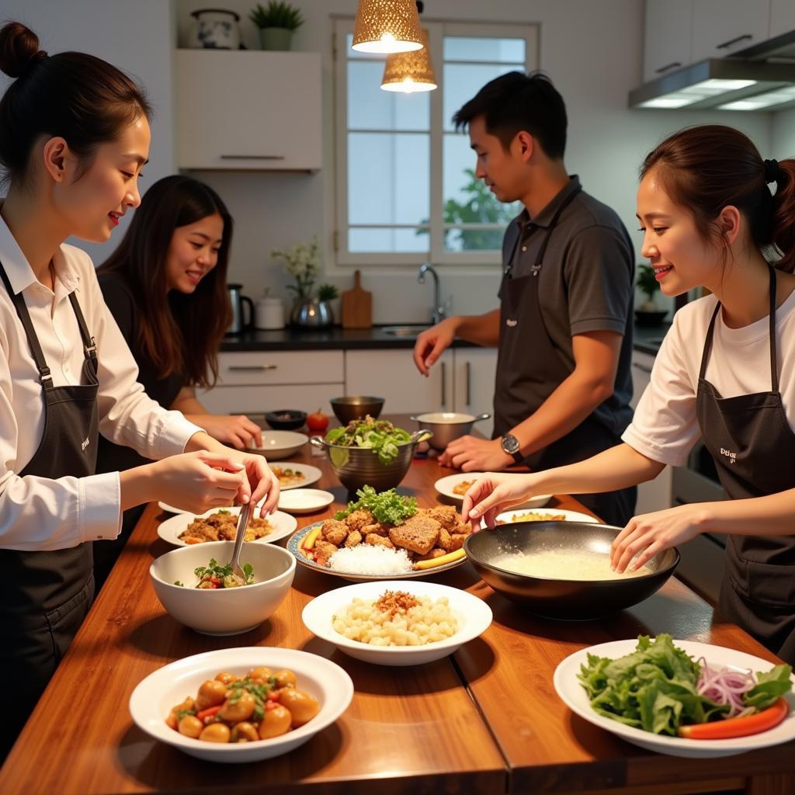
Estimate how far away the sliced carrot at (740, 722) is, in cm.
100.0
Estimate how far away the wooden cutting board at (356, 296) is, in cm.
479.3
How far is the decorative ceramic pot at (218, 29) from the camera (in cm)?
426.2
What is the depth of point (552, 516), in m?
1.842
